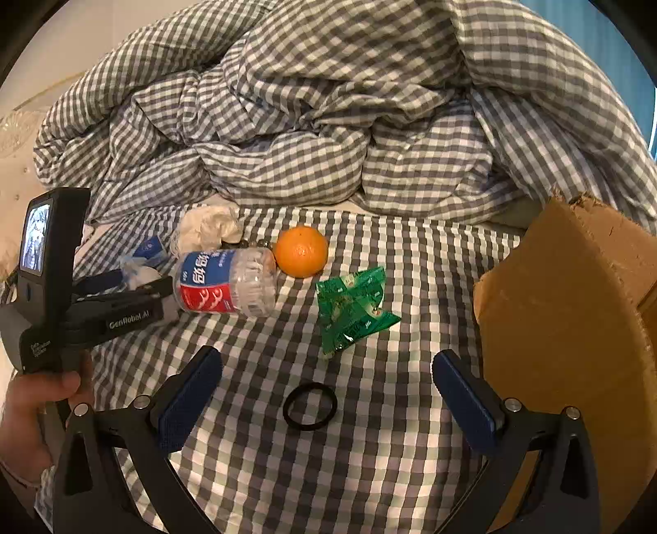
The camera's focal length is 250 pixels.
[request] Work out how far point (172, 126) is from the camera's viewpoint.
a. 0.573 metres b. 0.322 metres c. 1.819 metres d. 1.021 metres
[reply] b. 0.322 metres
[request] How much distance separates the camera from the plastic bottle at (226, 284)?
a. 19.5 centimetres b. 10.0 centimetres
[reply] a. 19.5 centimetres
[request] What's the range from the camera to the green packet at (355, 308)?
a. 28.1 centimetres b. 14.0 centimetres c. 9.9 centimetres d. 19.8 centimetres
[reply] d. 19.8 centimetres
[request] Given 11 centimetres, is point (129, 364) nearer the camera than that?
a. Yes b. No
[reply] b. No
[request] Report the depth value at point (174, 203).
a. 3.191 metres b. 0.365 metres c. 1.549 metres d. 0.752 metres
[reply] b. 0.365 metres
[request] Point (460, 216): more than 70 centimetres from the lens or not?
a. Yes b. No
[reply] b. No
